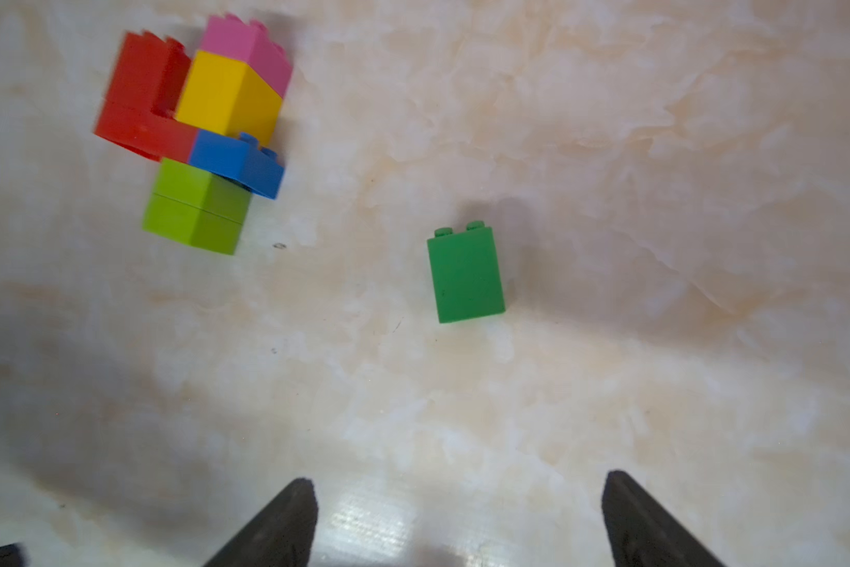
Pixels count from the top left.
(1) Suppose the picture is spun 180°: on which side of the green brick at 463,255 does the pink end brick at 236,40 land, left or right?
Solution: right
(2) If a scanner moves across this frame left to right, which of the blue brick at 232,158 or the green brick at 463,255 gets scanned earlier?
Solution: the blue brick
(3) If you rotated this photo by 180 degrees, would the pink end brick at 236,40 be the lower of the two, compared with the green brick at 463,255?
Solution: yes
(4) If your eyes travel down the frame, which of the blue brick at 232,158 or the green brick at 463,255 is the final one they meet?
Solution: the green brick
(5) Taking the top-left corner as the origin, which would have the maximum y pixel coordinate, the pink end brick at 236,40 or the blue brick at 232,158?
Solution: the blue brick
